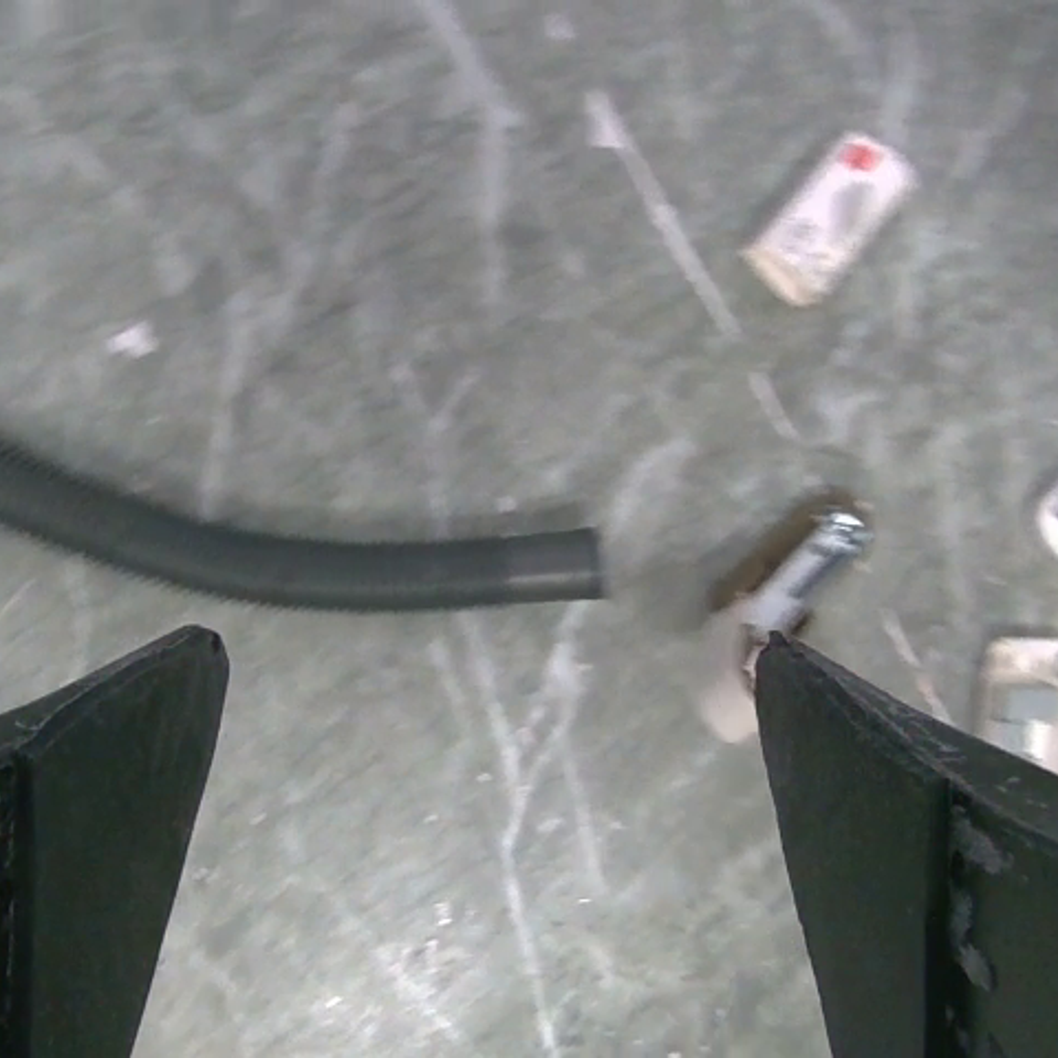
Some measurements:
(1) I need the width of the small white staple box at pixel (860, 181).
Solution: My estimate is 2.9 centimeters.
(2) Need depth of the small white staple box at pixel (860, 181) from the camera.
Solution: 32.2 centimeters or so.
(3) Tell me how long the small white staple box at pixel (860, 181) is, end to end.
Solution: It's about 6.0 centimeters long.
